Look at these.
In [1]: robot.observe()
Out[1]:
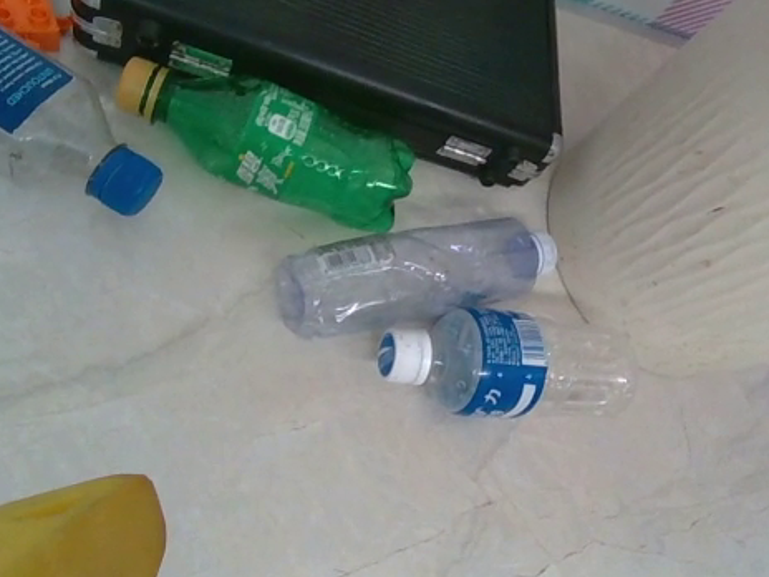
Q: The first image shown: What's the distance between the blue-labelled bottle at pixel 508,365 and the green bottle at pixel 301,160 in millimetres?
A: 160 mm
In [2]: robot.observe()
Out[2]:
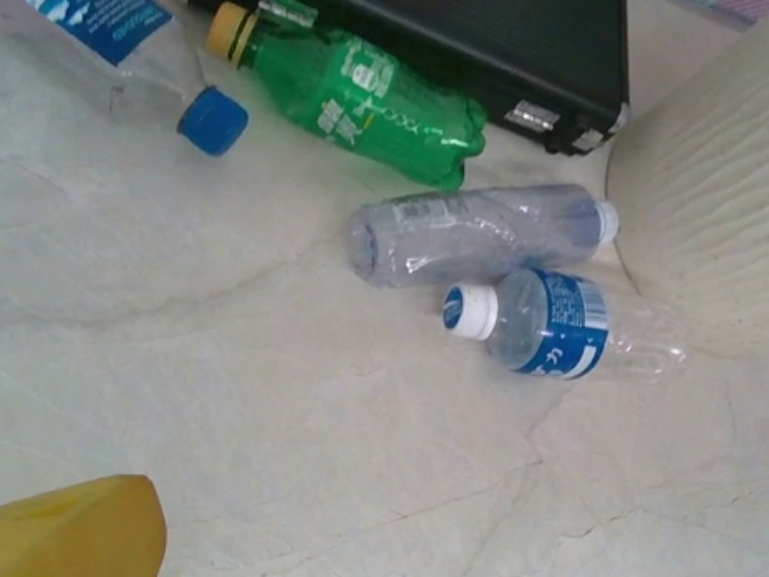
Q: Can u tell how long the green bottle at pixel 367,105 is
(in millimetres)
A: 158 mm
